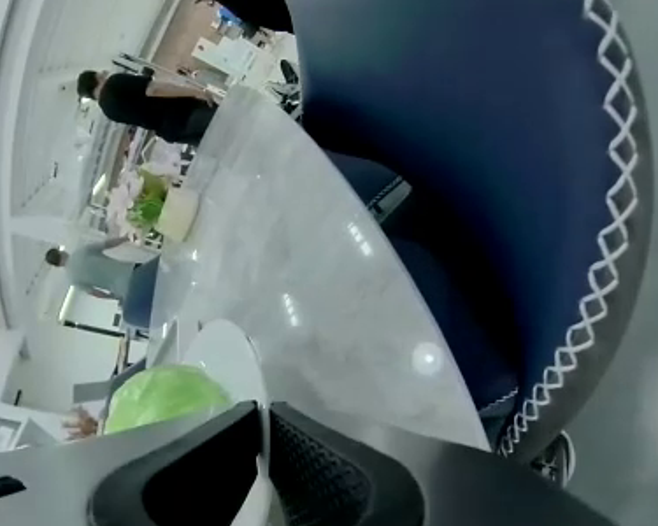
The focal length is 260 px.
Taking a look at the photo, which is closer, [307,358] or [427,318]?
[427,318]

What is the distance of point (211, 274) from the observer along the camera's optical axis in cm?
35.8

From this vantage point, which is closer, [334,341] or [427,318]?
[427,318]

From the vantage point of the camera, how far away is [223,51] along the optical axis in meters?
3.787

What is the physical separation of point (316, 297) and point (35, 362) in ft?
17.964

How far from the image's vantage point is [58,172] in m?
1.661

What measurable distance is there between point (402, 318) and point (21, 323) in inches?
223.61

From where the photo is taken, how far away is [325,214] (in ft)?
0.673

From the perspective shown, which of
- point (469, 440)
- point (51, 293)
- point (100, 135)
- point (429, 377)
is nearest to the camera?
point (469, 440)

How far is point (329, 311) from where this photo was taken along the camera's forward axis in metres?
0.174

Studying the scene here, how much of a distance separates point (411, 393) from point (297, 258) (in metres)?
0.132

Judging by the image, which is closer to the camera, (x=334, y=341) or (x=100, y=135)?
(x=334, y=341)

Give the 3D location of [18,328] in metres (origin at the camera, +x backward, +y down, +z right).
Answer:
(-2.389, 1.053, -4.981)

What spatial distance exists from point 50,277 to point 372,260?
18.662 ft

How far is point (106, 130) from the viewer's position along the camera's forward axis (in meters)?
2.055

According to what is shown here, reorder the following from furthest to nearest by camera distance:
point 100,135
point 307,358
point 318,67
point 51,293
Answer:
1. point 51,293
2. point 100,135
3. point 318,67
4. point 307,358

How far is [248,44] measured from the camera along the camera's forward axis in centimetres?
376.4

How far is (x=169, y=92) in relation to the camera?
1369 millimetres

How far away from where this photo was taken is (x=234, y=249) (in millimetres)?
320

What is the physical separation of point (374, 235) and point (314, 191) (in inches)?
3.28

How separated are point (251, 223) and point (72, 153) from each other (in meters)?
2.954

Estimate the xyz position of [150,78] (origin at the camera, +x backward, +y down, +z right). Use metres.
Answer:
(-1.300, -1.273, -1.104)

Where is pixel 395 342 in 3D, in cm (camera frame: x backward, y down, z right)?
(-13.5, 4.0, 3.5)
